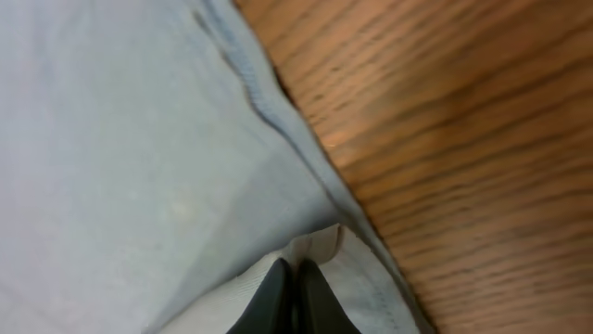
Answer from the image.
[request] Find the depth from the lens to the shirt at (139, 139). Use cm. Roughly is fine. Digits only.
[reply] 17
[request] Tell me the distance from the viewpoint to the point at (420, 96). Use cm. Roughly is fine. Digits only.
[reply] 11
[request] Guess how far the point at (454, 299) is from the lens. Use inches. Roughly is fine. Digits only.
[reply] 5
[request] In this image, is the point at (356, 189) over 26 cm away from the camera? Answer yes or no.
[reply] no
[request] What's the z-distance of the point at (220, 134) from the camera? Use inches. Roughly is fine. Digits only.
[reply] 6
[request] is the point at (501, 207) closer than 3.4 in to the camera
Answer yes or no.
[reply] no
